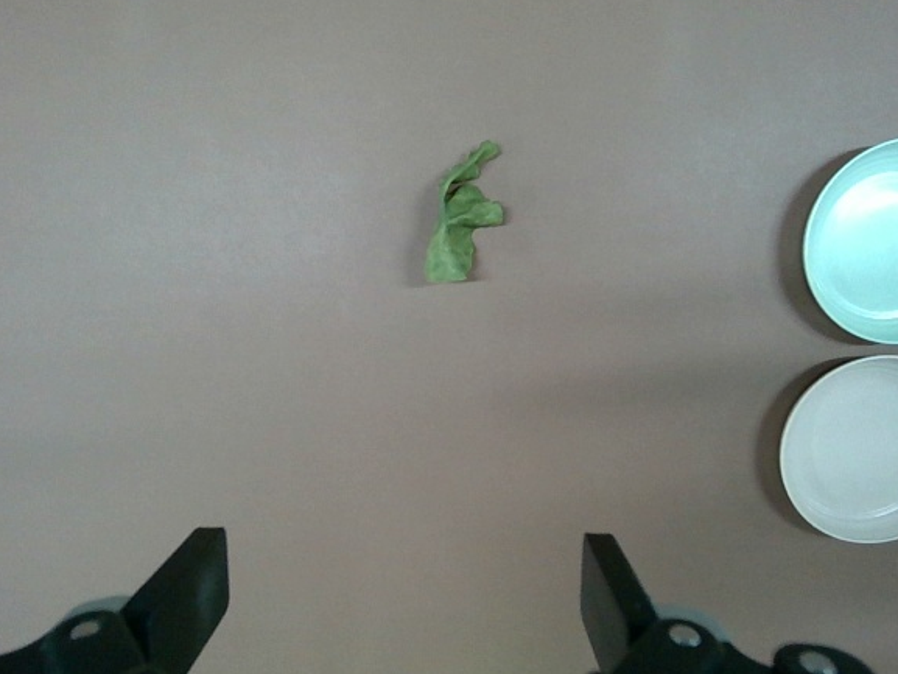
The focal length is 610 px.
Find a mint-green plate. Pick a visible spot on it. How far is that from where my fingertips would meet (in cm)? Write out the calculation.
Where the fingertips would meet: at (405, 563), depth ≈ 16.4 cm
Mint-green plate: at (869, 249), depth ≈ 59.3 cm
Forward = object depth - fingertip depth = 59.3 - 16.4 = 42.9 cm
Right of the fingertips ≈ 43.2 cm
Down from the fingertips ≈ -14.7 cm
Straight-line distance = sqrt(forward^2 + right^2 + down^2) = sqrt(42.9^2 + 43.2^2 + (-14.7)^2) = 62.6 cm
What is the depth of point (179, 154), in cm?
59.5
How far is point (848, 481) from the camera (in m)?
0.63
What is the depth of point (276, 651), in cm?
67.2
